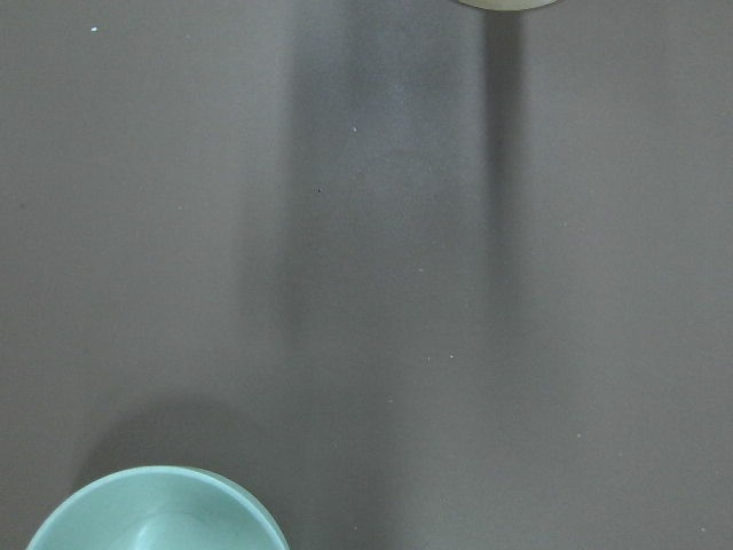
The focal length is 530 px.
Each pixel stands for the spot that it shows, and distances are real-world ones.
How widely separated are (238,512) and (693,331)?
0.271 metres

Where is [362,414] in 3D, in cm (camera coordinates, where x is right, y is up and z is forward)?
(-0.3, -8.0, 30.2)

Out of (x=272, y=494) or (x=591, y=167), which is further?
(x=591, y=167)

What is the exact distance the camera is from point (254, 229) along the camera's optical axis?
1.046 feet

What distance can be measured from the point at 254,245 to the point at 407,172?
0.102m

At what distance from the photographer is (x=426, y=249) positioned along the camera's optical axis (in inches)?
12.39

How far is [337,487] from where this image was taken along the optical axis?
0.297 meters

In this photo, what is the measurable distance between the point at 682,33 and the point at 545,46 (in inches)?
3.36

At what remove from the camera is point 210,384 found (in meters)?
0.307

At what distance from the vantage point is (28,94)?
33.5 cm

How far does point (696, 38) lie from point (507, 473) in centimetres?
28.9

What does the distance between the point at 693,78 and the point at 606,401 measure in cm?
20.5

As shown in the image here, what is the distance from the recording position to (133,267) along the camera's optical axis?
0.318m

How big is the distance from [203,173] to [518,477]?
256mm

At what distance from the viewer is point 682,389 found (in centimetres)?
30.0

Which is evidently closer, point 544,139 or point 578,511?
point 578,511

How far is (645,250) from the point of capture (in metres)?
0.311

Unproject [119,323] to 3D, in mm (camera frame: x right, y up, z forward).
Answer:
(-147, -30, 313)

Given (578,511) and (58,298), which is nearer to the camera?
(578,511)

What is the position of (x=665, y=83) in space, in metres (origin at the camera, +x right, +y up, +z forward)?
(0.183, 0.117, 0.324)

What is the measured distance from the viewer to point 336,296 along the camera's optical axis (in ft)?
1.024
